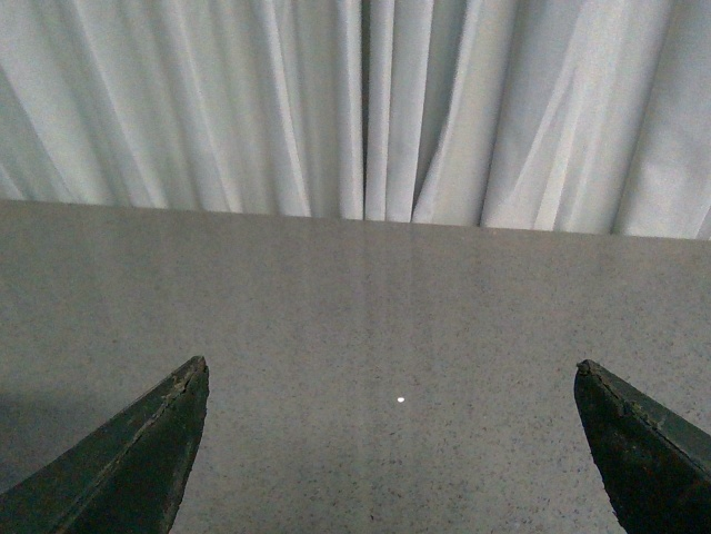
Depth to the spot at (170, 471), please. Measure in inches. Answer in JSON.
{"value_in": 3.2}
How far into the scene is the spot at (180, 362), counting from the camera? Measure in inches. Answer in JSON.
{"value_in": 17.1}
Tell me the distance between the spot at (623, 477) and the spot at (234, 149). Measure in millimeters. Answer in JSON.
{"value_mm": 690}
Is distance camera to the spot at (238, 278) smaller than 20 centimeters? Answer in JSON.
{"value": false}
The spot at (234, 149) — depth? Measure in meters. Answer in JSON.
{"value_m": 0.688}
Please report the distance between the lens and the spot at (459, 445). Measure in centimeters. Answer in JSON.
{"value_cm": 34.5}
